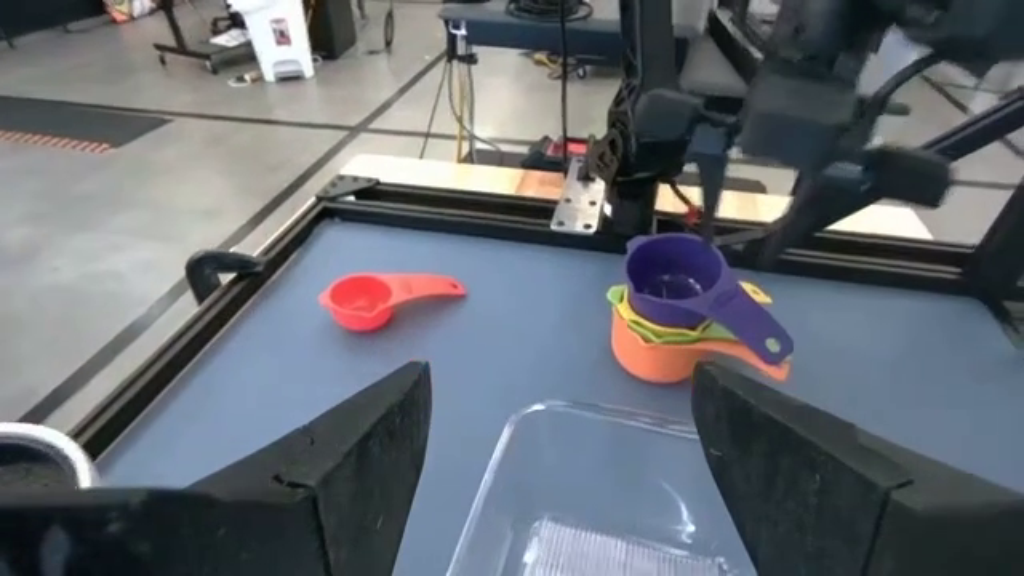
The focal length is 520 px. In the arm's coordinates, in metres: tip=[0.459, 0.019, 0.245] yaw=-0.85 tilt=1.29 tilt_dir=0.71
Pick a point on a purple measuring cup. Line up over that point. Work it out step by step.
Purple measuring cup: at (669, 261)
Spot straight below the gripper: below the image
Gap right in the image ~ 0.116 m
Gap up in the image ~ 0.279 m
Image right, in the arm's axes = (cos(yaw), sin(yaw)) = (cos(-0.85), sin(-0.85)) = (0.660, -0.751)
Image up, in the arm's axes = (-sin(yaw), cos(yaw)) = (0.751, 0.660)
Move = gap right * image right + gap up * image up = 0.116 * (0.660, -0.751) + 0.279 * (0.751, 0.660) = (0.286, 0.097) m
Goal = tip + move = (0.459, 0.019) + (0.286, 0.097) = (0.745, 0.116) m
Distance to move = sqrt(0.286**2 + 0.097**2) = 0.302 m
Lined up to begin with (within 0.02 m)? 0.302 >= 0.02, so no
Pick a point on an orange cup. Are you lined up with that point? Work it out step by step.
Orange cup: at (660, 362)
Spot straight below the gripper: below the image
Gap right in the image ~ 0.105 m
Gap up in the image ~ 0.222 m
Image right, in the arm's axes = (cos(yaw), sin(yaw)) = (cos(-0.85), sin(-0.85)) = (0.660, -0.751)
Image up, in the arm's axes = (-sin(yaw), cos(yaw)) = (0.751, 0.660)
Move = gap right * image right + gap up * image up = 0.105 * (0.660, -0.751) + 0.222 * (0.751, 0.660) = (0.236, 0.068) m
Goal = tip + move = (0.459, 0.019) + (0.236, 0.068) = (0.695, 0.087) m
Distance to move = sqrt(0.236**2 + 0.068**2) = 0.246 m
Lined up (within 0.02 m)? 0.246 >= 0.02, so no
